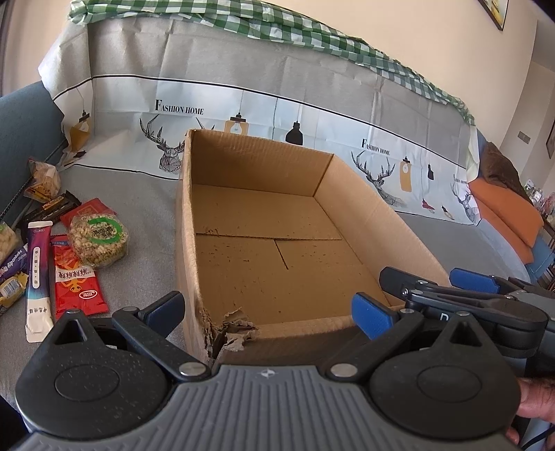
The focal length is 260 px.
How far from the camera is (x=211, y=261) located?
0.322 m

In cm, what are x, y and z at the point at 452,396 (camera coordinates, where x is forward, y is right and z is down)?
(4.1, 4.5, 4.0)

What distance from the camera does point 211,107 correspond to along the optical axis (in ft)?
1.931

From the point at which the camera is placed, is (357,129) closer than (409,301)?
No

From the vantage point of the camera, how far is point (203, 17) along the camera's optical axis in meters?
0.451

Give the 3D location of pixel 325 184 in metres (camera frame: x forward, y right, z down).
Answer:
(0.506, 0.113, -0.096)

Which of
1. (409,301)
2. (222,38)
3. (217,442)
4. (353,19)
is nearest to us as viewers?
(217,442)

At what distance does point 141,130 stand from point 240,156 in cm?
30.8

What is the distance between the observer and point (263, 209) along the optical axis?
1.466 ft

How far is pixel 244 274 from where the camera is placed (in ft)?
1.059

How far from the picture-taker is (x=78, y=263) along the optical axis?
25.5cm

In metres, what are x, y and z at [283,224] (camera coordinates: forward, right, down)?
(0.428, 0.024, -0.013)

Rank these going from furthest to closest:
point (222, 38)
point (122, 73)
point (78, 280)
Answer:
1. point (222, 38)
2. point (122, 73)
3. point (78, 280)

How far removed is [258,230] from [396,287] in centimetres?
25.9

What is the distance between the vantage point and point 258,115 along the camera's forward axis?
2.072ft

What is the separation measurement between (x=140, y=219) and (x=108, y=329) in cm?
32.8

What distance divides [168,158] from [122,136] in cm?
14.1

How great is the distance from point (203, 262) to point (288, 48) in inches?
24.05

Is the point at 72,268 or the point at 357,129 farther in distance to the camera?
the point at 357,129

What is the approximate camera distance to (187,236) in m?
0.181

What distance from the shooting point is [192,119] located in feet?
1.935

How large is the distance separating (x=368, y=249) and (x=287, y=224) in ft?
0.456
